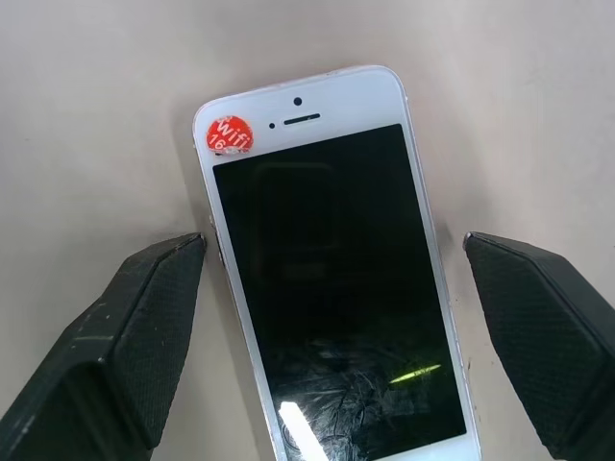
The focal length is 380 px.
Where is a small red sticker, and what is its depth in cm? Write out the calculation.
Pixel: (229, 136)
Opposite edges: (207, 135), (252, 135)
Size in pixels = 252 - 207 = 45 px
Actual size ~ 1.1 cm
Distance from the camera = focal length * actual size / size in pixels = 380 * 1.1 / 45 = 9.3 cm
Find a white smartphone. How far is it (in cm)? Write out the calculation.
Pixel: (310, 165)
Opposite edges: (236, 302), (438, 259)
Size in pixels = sqrt((438 - 236)**2 + (302 - 259)**2) = 207 px
Actual size ~ 5.5 cm
Distance from the camera = focal length * actual size / size in pixels = 380 * 5.5 / 207 = 10.1 cm
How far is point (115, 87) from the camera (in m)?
0.10
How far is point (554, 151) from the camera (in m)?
0.11
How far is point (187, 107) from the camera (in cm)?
10.2
